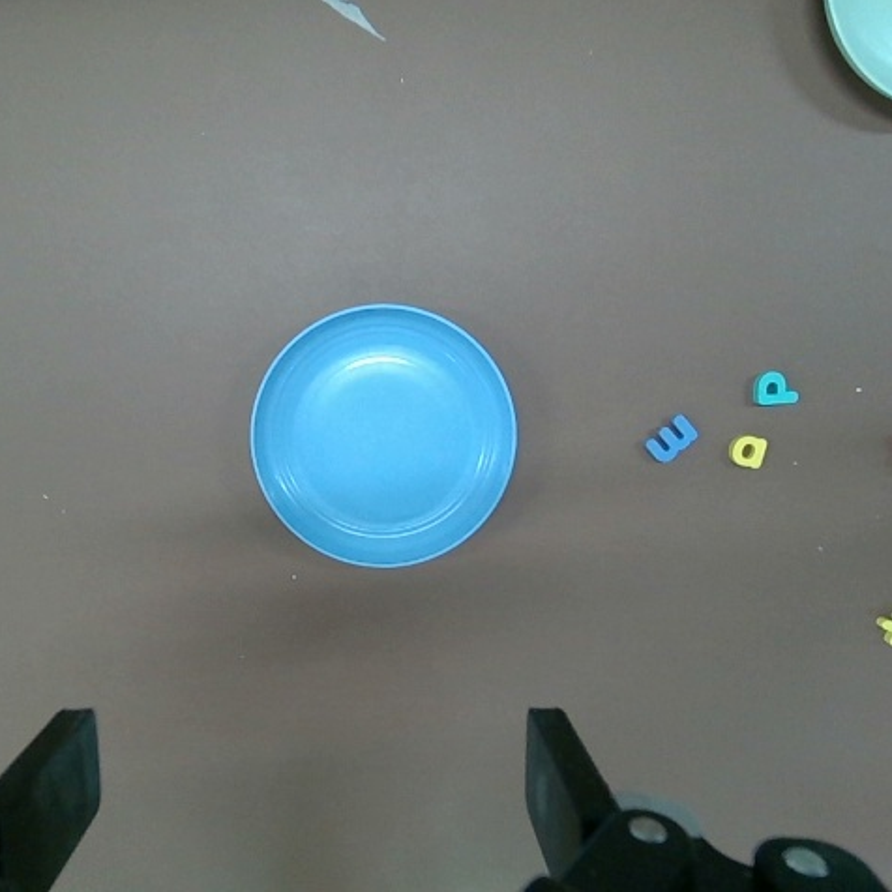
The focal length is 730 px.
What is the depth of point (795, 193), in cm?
53.5
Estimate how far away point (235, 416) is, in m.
0.560
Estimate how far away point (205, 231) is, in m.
0.538
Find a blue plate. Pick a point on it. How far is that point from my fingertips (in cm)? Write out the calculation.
Where the fingertips would meet: at (314, 725), depth ≈ 16.4 cm
Blue plate: at (385, 418), depth ≈ 55.5 cm
Ahead = object depth − fingertip depth = 55.5 − 16.4 = 39.1 cm
Right of the fingertips ≈ 2.9 cm
Down from the fingertips ≈ -8.6 cm
Straight-line distance = √(ahead² + right² + down²) = √(39.1² + 2.9² + (-8.6)²) = 40.1 cm
